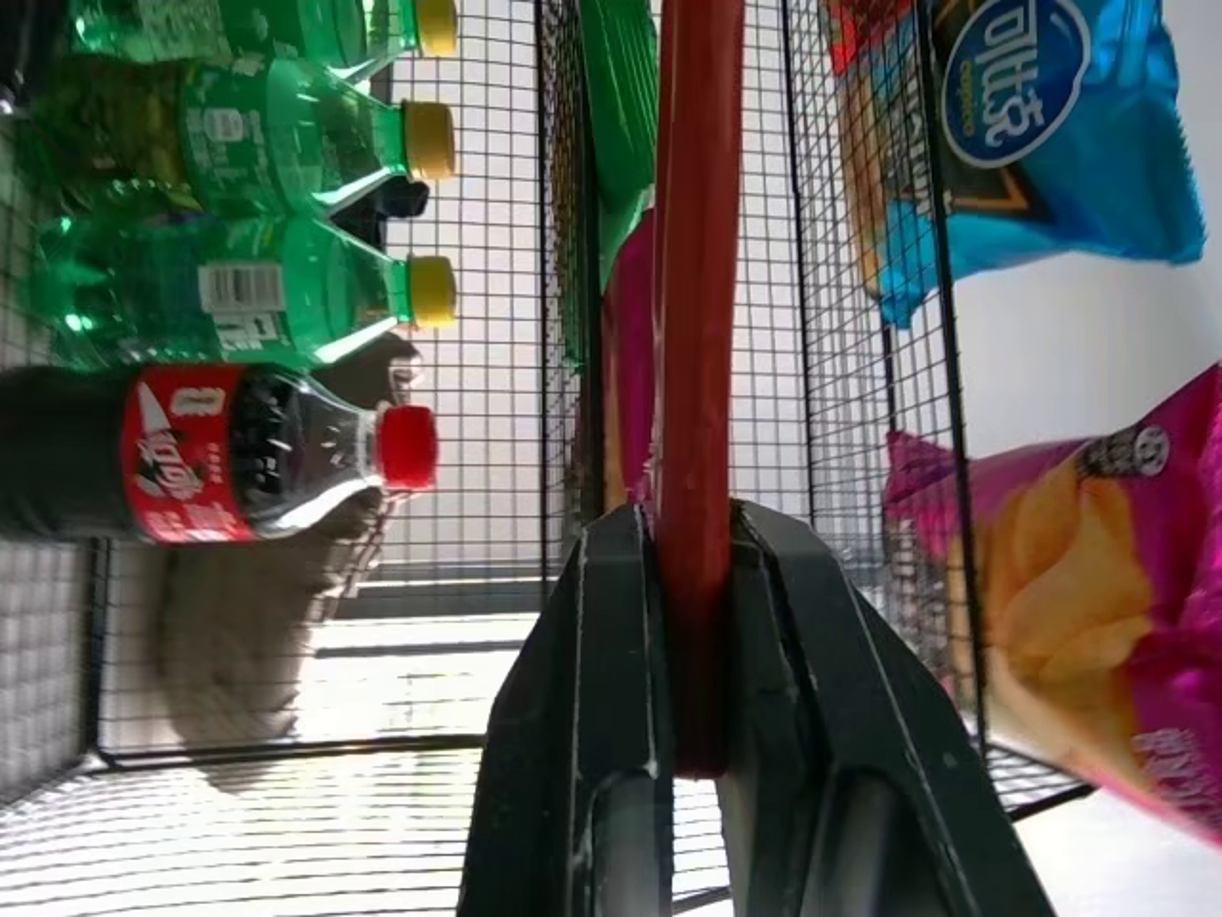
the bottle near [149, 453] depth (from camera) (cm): 22.5
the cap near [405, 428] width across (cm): 2.0
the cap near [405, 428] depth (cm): 25.6
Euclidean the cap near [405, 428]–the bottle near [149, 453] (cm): 7.7
